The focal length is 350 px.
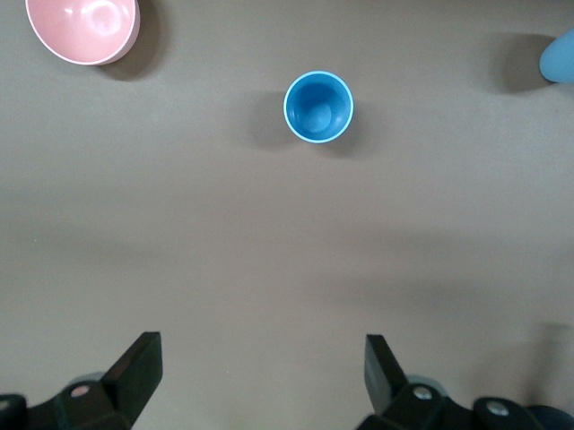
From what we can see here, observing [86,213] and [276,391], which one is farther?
[276,391]

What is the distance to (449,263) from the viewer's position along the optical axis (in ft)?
1.744

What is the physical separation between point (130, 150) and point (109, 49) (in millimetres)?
137

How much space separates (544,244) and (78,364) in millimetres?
777

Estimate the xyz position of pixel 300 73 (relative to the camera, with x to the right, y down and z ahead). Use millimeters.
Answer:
(16, -200, 483)

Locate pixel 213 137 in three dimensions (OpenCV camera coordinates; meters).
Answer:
(-0.111, -0.115, 0.503)

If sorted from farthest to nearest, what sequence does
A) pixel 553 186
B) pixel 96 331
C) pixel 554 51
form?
1. pixel 96 331
2. pixel 553 186
3. pixel 554 51

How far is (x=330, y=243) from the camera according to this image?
0.530m

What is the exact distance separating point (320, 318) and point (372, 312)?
8.3 centimetres

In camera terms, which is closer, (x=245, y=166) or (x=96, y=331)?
(x=245, y=166)

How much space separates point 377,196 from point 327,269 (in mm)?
134

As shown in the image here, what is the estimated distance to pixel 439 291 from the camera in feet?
1.775

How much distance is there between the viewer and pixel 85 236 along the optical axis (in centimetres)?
53.7

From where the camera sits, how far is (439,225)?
20.48 inches

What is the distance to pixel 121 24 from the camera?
0.468 meters

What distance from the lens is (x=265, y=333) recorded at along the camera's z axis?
56.3 centimetres

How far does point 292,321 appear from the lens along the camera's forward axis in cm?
55.7

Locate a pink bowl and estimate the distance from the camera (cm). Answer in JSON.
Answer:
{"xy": [82, 28], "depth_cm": 46.6}
